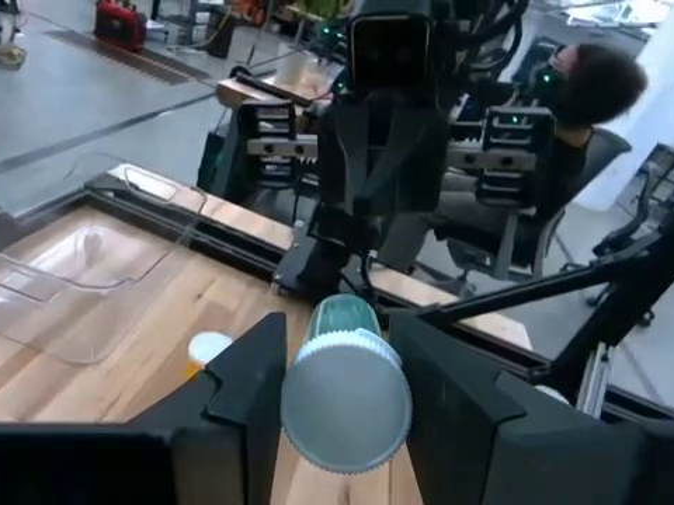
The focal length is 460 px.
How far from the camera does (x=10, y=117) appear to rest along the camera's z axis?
8.707ft

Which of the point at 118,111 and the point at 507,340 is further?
the point at 118,111

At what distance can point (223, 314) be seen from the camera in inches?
21.87

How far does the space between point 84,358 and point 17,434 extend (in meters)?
0.453

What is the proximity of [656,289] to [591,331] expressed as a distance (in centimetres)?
8.8

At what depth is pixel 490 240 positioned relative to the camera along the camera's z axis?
1.876m

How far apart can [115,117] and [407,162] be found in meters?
3.470

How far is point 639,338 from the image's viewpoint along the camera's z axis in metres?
3.007

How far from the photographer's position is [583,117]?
1512mm

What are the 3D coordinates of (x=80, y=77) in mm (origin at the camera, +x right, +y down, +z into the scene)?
(-2134, -1458, 3616)

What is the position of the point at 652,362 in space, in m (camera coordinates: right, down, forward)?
(1.842, 0.647, 2.787)

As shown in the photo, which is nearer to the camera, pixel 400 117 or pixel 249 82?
pixel 400 117

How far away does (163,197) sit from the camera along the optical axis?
0.700 m

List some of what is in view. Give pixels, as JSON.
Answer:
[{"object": "white cap", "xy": [208, 349]}]

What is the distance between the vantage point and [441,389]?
75 millimetres

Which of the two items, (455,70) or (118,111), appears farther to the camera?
(118,111)

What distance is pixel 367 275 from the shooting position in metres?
0.657

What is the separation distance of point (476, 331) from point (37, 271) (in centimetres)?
58.0
